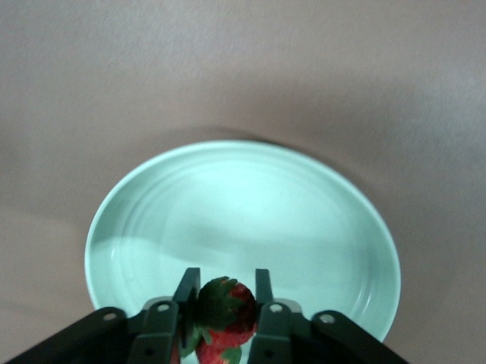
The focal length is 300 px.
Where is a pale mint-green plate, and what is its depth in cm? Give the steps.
Position in the image: (228, 208)
Endpoints: (93, 219), (395, 248)
Apparent span = sqrt((395 - 93)^2 + (248 - 219)^2) = 303 px
Actual span ≈ 17.5 cm
Depth = focal length * actual span / apparent span = 300 * 17.5 / 303 = 17.3 cm
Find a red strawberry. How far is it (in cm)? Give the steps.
Position in the image: (225, 307)
Endpoints: (225, 277), (225, 346)
Apparent span = 346 - 277 = 69 px
Actual span ≈ 3.1 cm
Depth = focal length * actual span / apparent span = 300 * 3.1 / 69 = 13.5 cm
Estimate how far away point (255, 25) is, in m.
0.156
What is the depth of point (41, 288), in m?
0.234
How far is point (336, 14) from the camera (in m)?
0.151
